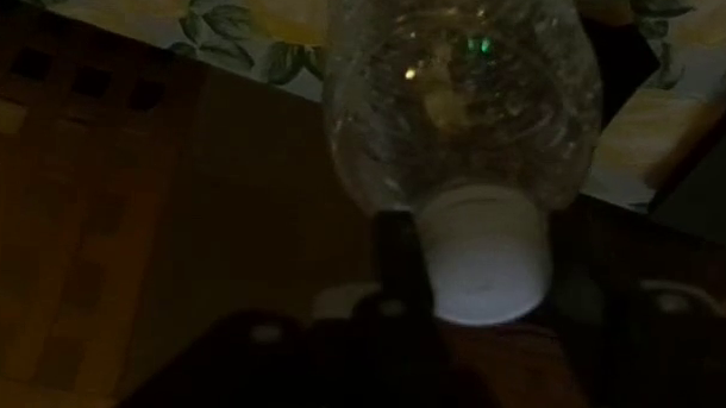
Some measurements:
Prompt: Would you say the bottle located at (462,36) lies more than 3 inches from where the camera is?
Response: Yes.

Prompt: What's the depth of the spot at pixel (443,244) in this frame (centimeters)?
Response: 16.3 centimeters.

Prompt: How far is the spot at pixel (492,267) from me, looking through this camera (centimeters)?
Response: 16.1 centimeters.

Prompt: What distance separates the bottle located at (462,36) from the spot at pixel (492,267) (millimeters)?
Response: 54 millimeters.

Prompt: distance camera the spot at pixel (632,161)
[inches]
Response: 23.2 inches.

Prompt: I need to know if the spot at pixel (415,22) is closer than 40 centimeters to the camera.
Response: Yes.

